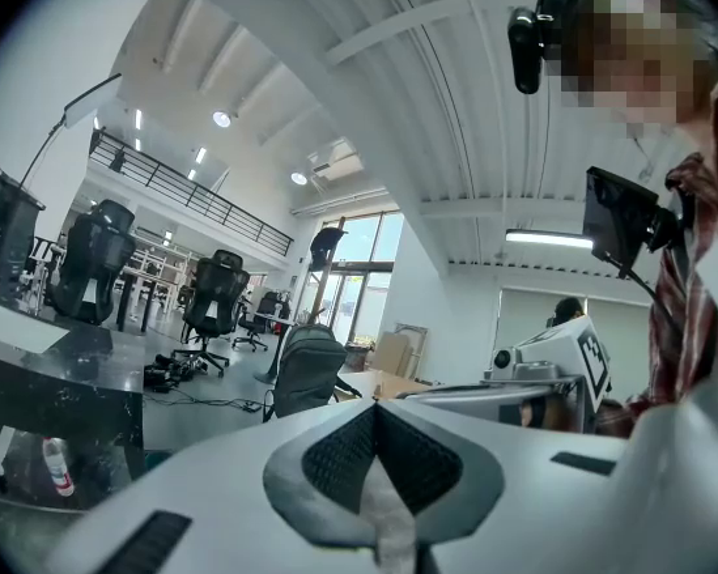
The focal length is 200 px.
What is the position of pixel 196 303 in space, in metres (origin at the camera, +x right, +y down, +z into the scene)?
(-1.572, 0.144, 1.628)

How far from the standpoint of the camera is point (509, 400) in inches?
3.60

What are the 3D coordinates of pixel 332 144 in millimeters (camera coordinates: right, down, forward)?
(-745, -3852, 4731)

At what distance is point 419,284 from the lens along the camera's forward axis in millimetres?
4164

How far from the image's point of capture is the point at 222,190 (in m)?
5.36

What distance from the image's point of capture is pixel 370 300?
17.321ft

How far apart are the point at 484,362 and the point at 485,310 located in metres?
0.97

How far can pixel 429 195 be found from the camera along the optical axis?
230.2cm

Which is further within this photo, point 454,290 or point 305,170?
point 305,170

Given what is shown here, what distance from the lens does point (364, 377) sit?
1.52 meters

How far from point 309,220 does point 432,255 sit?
5.57 m

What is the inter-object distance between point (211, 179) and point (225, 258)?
5988 millimetres

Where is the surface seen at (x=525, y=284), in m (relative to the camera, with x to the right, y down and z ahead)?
(3.039, -0.087, 2.940)

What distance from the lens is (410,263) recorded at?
4.45 metres

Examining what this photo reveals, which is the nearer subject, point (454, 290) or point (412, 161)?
point (412, 161)

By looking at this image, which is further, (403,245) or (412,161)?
(403,245)

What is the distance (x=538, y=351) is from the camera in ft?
0.45

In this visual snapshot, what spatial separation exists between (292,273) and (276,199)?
2793mm

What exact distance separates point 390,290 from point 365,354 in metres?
1.58

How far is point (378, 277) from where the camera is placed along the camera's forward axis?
17.569 ft

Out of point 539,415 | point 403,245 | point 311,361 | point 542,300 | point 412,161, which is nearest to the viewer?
point 539,415

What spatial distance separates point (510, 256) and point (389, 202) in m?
3.63

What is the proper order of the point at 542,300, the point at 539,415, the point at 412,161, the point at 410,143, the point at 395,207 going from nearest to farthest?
the point at 539,415, the point at 410,143, the point at 412,161, the point at 542,300, the point at 395,207
